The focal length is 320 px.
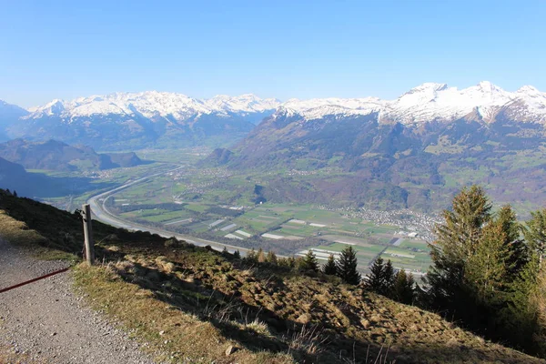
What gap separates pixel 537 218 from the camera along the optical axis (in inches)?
818

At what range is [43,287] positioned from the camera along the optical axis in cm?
1000

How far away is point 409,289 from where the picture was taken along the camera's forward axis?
84.8 feet

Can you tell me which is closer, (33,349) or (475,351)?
(33,349)

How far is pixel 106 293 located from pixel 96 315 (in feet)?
3.27

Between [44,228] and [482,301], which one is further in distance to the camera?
[482,301]

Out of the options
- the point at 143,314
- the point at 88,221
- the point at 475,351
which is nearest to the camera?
the point at 143,314

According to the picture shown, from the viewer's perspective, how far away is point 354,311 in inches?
564

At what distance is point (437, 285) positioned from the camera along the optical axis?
2391 centimetres

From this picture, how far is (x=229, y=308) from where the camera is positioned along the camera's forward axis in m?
11.0

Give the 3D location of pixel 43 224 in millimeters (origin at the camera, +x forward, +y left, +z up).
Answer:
(18078, 12828, -2362)

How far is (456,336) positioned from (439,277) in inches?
453

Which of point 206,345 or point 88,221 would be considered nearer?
point 206,345

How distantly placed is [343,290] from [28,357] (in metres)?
13.0

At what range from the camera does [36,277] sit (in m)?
10.7

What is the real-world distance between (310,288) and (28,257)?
11715 mm

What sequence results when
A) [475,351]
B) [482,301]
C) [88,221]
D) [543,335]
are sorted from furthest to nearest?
[482,301] → [543,335] → [475,351] → [88,221]

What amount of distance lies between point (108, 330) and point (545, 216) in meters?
24.5

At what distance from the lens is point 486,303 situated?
20.2 metres

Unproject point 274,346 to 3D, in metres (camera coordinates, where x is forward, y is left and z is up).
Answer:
(7.97, -0.03, -4.04)

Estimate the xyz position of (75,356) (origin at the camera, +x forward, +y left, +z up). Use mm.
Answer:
(6973, 4242, -3752)

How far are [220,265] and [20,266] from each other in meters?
7.67

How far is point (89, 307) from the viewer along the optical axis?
888 cm
